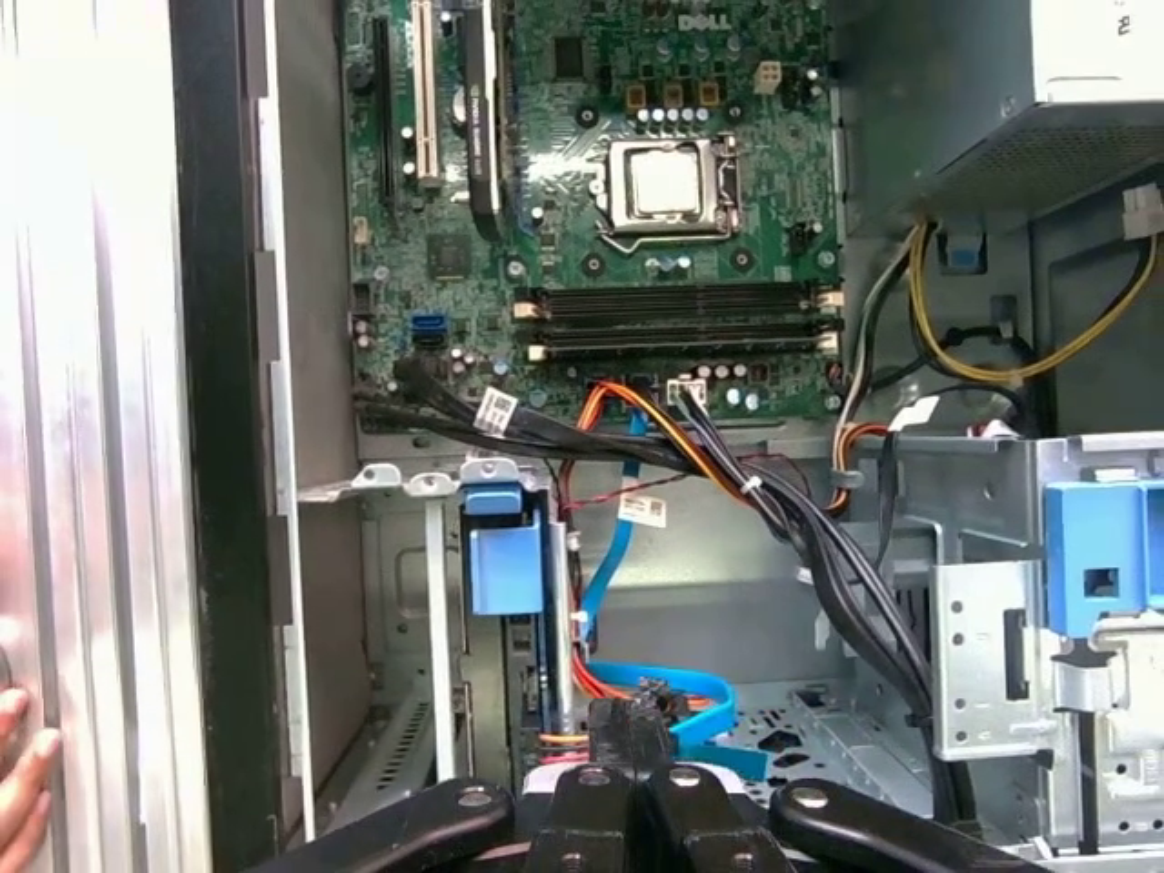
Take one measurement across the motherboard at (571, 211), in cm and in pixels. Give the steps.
True size ≈ 24.2 cm
Edges: (351, 211), (833, 211)
Size in the image = 833 - 351 = 482 px
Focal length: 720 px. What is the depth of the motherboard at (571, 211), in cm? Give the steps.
Depth = focal length · true size / size in the image = 720 · 24.2 / 482 = 36.1 cm
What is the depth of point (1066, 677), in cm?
22.1
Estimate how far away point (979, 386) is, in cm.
31.3
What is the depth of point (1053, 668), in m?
0.222
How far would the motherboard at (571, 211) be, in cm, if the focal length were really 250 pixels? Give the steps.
Depth = focal length · true size / size in the image = 250 · 24.2 / 482 = 12.6 cm
